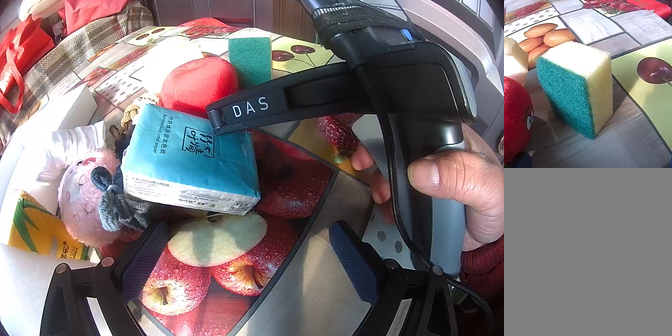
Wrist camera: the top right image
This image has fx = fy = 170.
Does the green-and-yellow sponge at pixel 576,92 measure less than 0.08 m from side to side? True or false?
true

